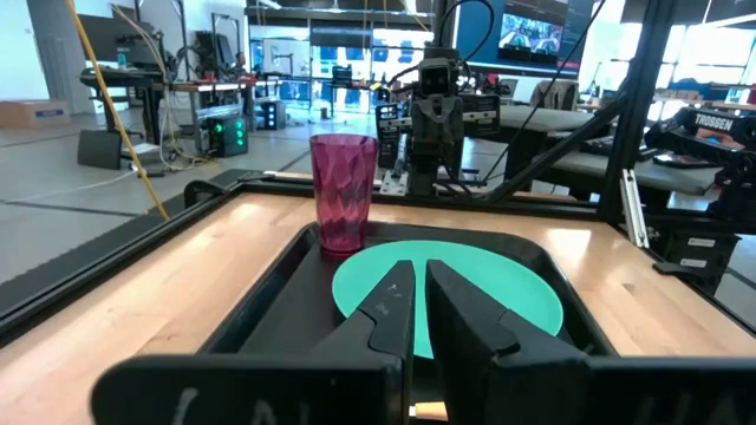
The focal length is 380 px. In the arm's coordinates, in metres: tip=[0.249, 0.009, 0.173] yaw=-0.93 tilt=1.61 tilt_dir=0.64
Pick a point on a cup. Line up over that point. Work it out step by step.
Cup: at (345, 152)
Going straight down, the gripper lands: below the image
Gap right in the image ≈ -0.054 m
Gap up in the image ≈ 0.369 m
Image right, in the arm's axes = (cos(yaw), sin(yaw)) = (cos(-0.93), sin(-0.93)) = (0.598, -0.802)
Image up, in the arm's axes = (-sin(yaw), cos(yaw)) = (0.802, 0.598)
Move = gap right · image right + gap up · image up = -0.054 · (0.598, -0.802) + 0.369 · (0.802, 0.598) = (0.264, 0.264) m
Target = tip + move = (0.249, 0.009) + (0.264, 0.264) = (0.513, 0.273) m
Distance to move = √(0.264² + 0.264²) = 0.373 m
Lined up before the move (within 0.02 m)? 0.373 ≥ 0.02, so no
